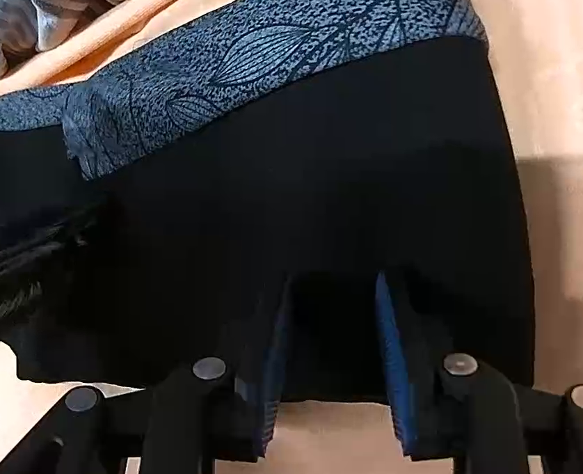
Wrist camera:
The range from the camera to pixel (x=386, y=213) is 138 millimeters.
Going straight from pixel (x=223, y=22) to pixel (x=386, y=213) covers 105 millimeters.
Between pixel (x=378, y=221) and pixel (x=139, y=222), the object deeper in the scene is pixel (x=139, y=222).
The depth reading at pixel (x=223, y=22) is 164 millimeters.
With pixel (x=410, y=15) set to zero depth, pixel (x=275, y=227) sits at 34 millimeters.
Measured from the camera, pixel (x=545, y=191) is 140 millimeters away.
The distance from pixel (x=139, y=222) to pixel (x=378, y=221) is 117 millimeters.
